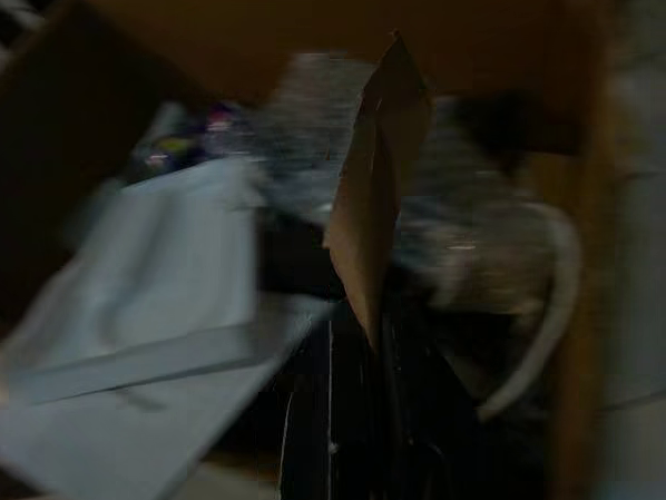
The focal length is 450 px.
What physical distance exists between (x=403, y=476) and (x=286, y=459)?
1.6cm

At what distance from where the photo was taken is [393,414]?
2.62 inches

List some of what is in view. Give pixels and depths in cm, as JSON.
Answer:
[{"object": "cardboard scrap", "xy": [375, 194], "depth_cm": 8.9}]

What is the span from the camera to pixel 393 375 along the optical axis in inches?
2.78

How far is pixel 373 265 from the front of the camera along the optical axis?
3.43 inches

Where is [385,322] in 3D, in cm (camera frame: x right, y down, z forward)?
(1.0, 1.3, 8.1)

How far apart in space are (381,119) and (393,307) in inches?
1.53

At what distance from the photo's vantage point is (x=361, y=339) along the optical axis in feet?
0.26

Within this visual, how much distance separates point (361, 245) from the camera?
86 millimetres

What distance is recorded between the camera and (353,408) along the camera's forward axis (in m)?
0.07

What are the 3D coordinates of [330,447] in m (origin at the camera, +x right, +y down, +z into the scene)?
(0.000, 0.027, 0.062)

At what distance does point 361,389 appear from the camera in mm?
68

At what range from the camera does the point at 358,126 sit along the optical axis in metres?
0.09
